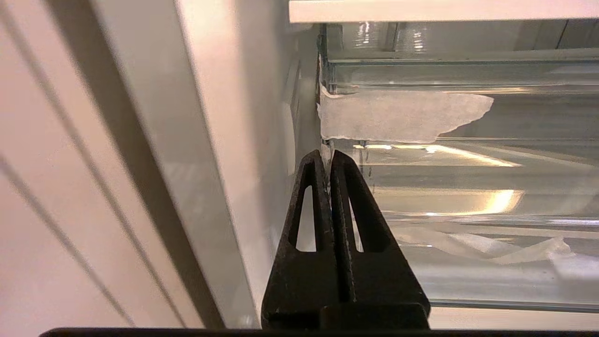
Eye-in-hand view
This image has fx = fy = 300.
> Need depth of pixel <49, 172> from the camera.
Measured from the camera, pixel <49, 172> is 0.169 meters away.
